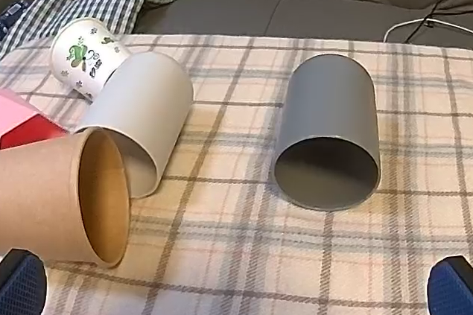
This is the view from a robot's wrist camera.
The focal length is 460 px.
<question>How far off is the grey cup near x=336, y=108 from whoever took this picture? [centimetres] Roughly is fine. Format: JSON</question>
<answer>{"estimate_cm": 29}</answer>
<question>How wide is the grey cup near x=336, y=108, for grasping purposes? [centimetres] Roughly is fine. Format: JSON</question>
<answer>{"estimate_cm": 6}</answer>
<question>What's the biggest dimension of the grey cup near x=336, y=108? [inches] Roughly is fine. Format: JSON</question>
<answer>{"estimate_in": 4}</answer>
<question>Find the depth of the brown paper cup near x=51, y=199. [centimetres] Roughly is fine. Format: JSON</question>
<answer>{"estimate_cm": 24}</answer>
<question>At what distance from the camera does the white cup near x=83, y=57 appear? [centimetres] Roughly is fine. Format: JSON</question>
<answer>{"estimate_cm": 38}</answer>
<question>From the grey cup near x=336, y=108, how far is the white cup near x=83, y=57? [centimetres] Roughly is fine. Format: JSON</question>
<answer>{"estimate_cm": 22}</answer>
